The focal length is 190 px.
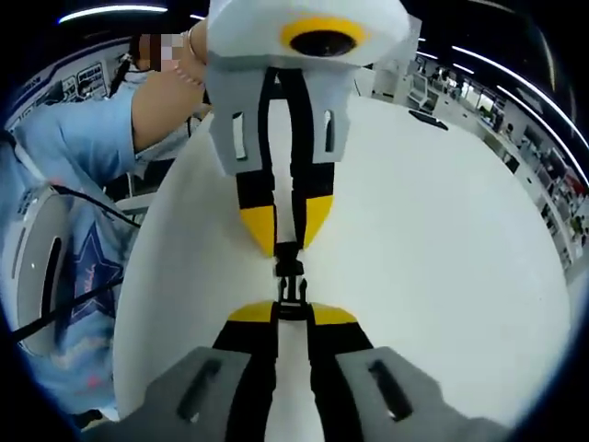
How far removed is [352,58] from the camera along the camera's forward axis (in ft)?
0.232

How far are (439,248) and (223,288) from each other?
0.211 m

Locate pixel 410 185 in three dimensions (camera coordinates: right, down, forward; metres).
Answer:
(0.156, -0.045, 0.224)

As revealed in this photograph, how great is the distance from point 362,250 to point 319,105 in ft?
0.394

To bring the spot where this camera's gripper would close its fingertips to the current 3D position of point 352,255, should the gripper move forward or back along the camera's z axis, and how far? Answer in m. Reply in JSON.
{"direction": "forward", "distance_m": 0.029}

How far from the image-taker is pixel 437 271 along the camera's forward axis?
0.146 meters

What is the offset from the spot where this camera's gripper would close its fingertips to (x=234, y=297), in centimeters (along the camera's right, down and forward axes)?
(-5.6, 0.2, 0.1)

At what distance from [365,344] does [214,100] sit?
0.135m

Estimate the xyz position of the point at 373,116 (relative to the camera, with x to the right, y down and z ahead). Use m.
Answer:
(0.184, -0.240, 0.382)

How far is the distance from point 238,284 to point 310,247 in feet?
0.215

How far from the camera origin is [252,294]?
13.2 centimetres

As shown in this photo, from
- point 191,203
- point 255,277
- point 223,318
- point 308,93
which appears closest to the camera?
point 308,93

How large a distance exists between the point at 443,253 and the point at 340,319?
0.153 m

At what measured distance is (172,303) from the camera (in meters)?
0.119

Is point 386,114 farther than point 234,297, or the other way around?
point 386,114

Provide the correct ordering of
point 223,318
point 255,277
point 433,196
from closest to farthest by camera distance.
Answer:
point 223,318 < point 255,277 < point 433,196

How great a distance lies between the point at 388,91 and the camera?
9.838ft

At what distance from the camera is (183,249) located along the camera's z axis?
0.495 feet

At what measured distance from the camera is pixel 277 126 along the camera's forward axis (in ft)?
0.996

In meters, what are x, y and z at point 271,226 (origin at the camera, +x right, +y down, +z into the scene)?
(-0.015, 0.005, 0.125)

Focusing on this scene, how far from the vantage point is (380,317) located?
4.82 inches

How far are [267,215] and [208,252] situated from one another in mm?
70

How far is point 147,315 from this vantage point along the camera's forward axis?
10.8 cm

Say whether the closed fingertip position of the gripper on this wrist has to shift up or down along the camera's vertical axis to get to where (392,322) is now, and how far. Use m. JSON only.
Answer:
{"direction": "down", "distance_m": 0.024}

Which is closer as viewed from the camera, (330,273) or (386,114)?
(330,273)

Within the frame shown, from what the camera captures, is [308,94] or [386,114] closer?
[308,94]

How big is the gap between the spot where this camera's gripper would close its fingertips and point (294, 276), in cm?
2.0
